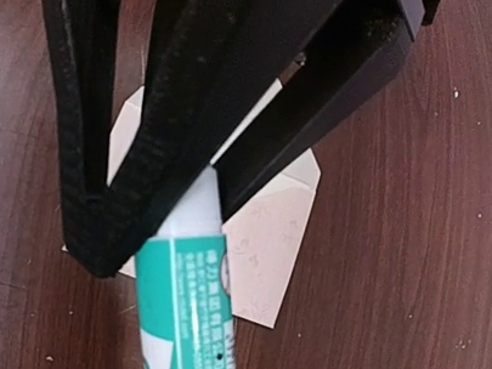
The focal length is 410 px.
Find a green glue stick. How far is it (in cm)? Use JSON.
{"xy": [185, 305], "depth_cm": 7.6}
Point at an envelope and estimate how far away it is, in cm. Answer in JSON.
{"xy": [265, 232], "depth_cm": 30.0}
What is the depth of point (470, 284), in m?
0.369
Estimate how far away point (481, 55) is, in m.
0.400
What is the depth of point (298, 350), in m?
0.307
